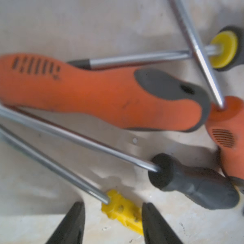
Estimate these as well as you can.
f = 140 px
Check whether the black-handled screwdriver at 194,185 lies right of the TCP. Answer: Yes.
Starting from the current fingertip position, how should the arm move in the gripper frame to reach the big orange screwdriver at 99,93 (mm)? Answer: 3 to the left, 76 up, 13 back
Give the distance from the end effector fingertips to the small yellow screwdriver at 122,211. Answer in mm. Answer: 10
